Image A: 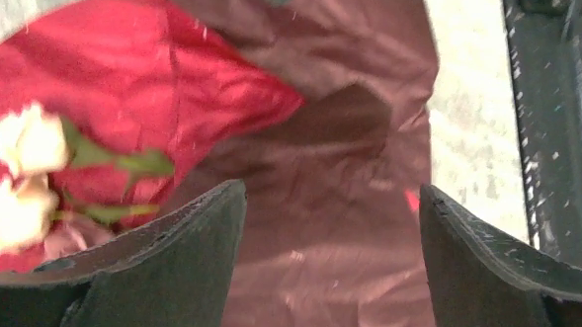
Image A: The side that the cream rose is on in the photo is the left.
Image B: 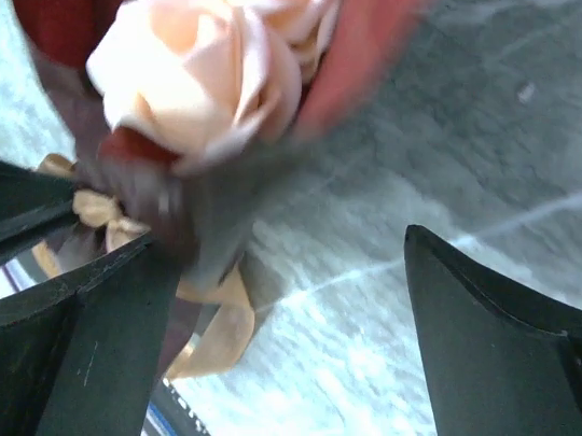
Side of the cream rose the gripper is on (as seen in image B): right
